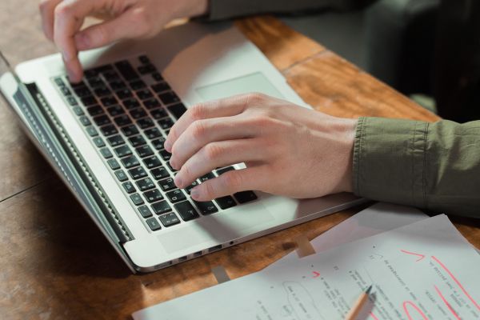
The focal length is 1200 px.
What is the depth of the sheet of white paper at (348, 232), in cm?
110.0
